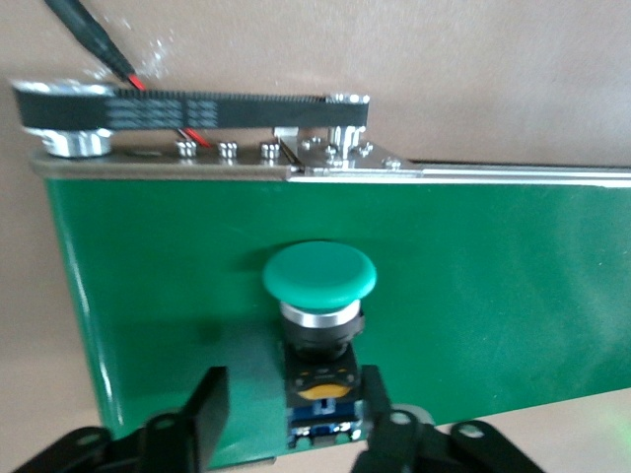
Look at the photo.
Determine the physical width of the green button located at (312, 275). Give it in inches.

1.6 in

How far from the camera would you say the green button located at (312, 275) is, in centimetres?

13.4 cm

